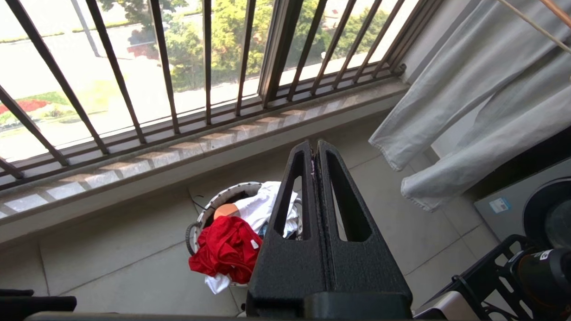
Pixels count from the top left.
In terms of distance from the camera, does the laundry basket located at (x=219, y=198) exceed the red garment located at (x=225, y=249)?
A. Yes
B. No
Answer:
A
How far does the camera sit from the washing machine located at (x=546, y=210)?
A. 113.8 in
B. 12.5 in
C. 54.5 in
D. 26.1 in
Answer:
C
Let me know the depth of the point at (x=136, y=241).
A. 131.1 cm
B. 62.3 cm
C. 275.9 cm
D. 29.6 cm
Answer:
A
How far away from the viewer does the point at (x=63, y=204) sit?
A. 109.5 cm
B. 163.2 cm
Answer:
A
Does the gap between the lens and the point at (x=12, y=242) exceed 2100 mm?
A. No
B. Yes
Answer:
A
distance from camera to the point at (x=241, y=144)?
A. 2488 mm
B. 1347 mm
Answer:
B
